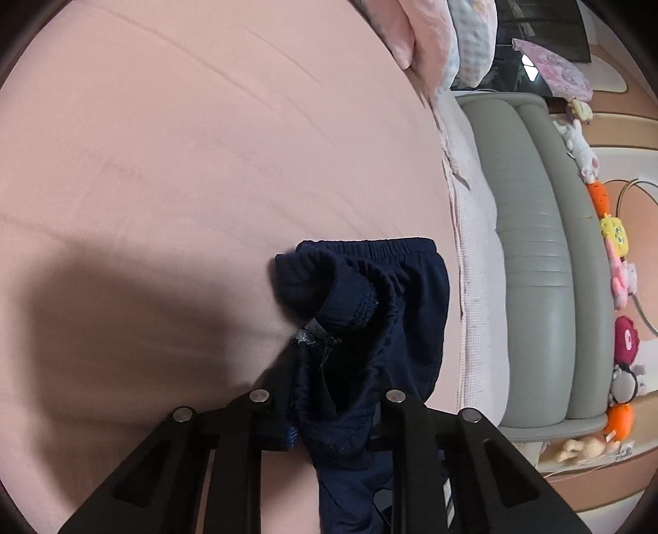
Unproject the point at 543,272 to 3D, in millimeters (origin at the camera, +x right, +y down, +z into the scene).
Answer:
(776, -31, 654)

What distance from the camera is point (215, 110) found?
9.3 centimetres

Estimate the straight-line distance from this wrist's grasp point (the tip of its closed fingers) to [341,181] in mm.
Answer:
110

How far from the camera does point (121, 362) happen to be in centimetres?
6.2

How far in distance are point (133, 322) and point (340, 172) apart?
15.5 centimetres

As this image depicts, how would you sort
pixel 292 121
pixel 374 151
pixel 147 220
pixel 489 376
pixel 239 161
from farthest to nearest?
pixel 489 376
pixel 374 151
pixel 292 121
pixel 239 161
pixel 147 220

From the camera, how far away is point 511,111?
823mm

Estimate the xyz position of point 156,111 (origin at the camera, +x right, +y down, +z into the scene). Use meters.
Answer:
(-0.069, -0.070, 0.071)

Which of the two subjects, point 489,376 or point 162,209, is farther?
point 489,376

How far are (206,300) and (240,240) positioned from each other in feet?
0.10

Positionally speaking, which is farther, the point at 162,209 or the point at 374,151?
the point at 374,151

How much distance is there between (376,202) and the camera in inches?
8.14

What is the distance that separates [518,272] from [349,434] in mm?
913

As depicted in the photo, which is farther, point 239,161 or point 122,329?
point 239,161

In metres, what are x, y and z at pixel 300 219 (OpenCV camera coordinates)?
(-0.012, -0.033, 0.134)

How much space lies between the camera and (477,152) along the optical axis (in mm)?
828

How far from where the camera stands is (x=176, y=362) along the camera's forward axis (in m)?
0.08

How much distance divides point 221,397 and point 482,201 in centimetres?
77.9

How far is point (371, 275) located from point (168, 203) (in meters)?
0.10

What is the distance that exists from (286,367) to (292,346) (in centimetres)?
1.4

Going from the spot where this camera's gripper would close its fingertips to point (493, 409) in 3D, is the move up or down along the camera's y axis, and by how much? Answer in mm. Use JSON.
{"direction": "down", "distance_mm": 285}

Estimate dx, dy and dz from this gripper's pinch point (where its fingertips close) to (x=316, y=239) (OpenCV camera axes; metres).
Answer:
(-0.004, -0.058, 0.012)

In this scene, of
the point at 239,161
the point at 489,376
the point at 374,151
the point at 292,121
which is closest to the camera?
the point at 239,161

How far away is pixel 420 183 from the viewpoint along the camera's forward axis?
32.1 centimetres

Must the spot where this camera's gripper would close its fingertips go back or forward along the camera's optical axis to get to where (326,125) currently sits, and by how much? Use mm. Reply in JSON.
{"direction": "forward", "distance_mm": 30}

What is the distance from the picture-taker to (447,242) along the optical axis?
0.41 metres

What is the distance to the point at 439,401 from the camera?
12.61 inches
